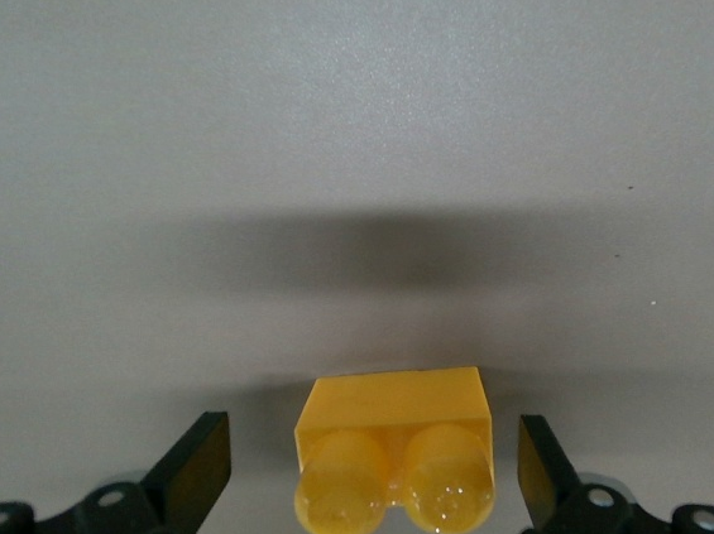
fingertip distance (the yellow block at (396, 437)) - 1.2 centimetres
